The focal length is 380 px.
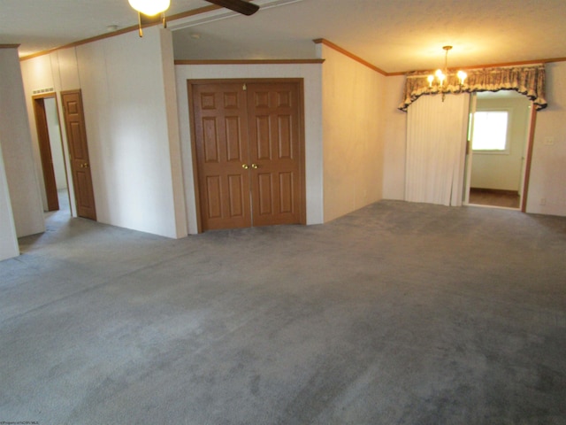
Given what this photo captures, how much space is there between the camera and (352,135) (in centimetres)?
632

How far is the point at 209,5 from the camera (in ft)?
13.0

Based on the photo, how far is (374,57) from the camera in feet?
20.2

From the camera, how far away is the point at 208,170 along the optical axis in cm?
529

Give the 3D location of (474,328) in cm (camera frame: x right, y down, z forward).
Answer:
(137, 82, 273)

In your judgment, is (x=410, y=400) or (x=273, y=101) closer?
(x=410, y=400)

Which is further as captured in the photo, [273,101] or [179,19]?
[273,101]

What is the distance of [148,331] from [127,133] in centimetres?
331

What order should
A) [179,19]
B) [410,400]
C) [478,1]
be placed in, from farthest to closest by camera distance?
[179,19] > [478,1] > [410,400]

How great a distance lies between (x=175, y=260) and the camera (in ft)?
13.9

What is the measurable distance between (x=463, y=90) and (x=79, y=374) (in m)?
6.91

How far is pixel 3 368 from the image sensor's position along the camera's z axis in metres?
2.34

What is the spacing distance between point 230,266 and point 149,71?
265 cm

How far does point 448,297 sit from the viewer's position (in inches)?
127

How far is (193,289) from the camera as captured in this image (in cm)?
345

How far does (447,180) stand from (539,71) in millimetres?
2174

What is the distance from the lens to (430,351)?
2.46 m

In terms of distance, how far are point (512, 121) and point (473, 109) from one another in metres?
2.04

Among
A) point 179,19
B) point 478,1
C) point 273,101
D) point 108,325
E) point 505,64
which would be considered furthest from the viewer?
point 505,64

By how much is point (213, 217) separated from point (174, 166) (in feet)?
3.06

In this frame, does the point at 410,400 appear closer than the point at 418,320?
Yes

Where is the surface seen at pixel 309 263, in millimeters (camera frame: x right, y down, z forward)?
(279, 545, 4102)

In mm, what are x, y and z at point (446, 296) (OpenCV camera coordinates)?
(1387, 710, 3254)
